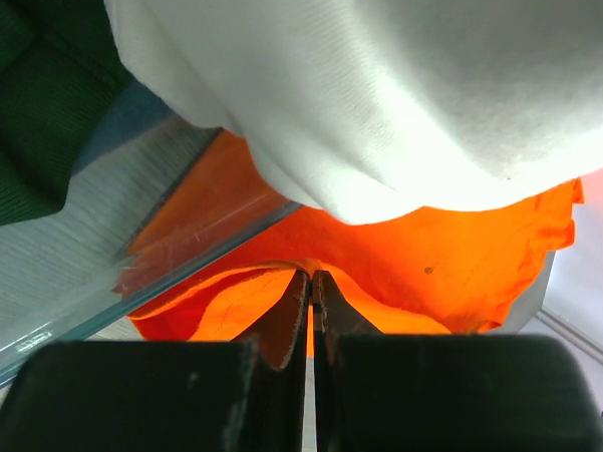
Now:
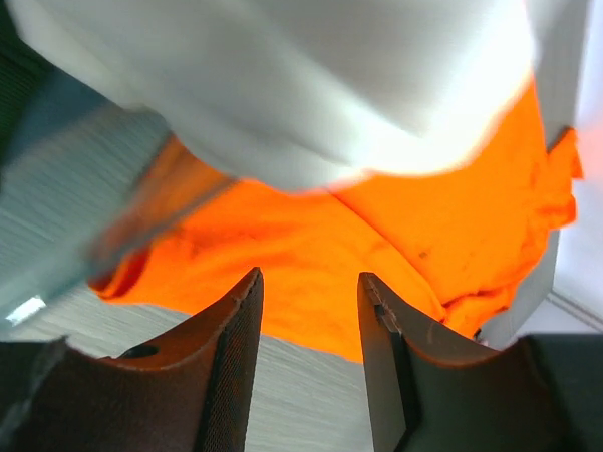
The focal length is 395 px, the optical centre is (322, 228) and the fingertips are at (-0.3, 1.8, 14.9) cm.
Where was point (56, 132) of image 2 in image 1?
[114, 148]
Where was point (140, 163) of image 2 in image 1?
[177, 170]
